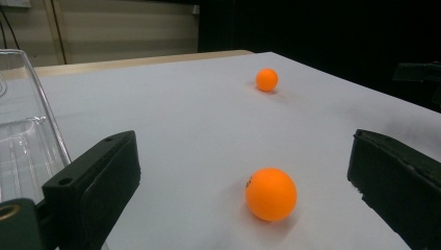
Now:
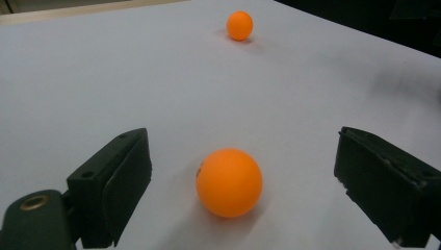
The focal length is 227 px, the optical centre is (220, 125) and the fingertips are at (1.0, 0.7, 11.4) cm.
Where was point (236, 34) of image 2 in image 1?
[264, 86]
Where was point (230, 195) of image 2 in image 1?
[274, 200]
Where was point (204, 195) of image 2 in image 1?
[252, 201]
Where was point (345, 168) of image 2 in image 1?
[360, 172]
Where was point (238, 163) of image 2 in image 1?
[280, 177]
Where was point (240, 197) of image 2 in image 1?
[282, 203]
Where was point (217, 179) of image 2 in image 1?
[265, 188]
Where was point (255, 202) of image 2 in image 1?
[291, 211]
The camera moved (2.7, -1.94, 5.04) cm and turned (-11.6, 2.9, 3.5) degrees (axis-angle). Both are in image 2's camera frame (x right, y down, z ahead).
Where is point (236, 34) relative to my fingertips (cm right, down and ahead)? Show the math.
In image 1: (264, 86)
Lens distortion: small
Without the rotation = (264, 86) rotated by (11.6, -2.9, -3.5) degrees = (250, 34)
Shift in x = 250 − 236 = 14 px
Pixels from centre = 250 − 220 = 30 px
Depth = (focal length × move right − pixels from centre × move ahead) / shift = (227 × 2.7 − 30 × 5.04) / 14 = (612.9 − 151.2) / 14 = 461.7 / 14 = 33.0 cm
Right of the camera = (x − centre x) × depth / focal length = (236 − 220) × 33.0 / 227 = 2.3 cm
Down from the camera = (y − centre y) × depth / focal length = (34 − 125) × 33.0 / 227 = -13.2 cm
From the fingertips = (right, down, depth) − fingertips = (2.3, -13.2, 33.0) − (1.0, 0.7, 11.4) = (1.3, -13.9, 21.6) cm
If I closed now, would that point be between the fingertips? no
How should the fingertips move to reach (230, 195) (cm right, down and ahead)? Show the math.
In image 1: (274, 200)
Lens distortion: small
Without the rotation = (274, 200) rotated by (11.6, -2.9, -3.5) degrees = (263, 148)
Shift in y = 148 − 195 = -47 px
Pixels from centre = 148 − 125 = 23 px
Depth = (focal length × move down − pixels from centre × move ahead) / shift = (227 × (-1.94) − 23 × 5.04) / (-47) = (-440.38 − 115.92) / (-47) = -556.3 / (-47) = 11.8 cm
Right of the camera = (x − centre x) × depth / focal length = (230 − 220) × 11.8 / 227 = 0.5 cm
Down from the camera = (y − centre y) × depth / focal length = (195 − 125) × 11.8 / 227 = 3.6 cm
From the fingertips = (right, down, depth) − fingertips = (0.5, 3.6, 11.8) − (1.0, 0.7, 11.4) = (-0.5, 2.9, 0.4) cm
If I closed now, would that point be between the fingertips? no
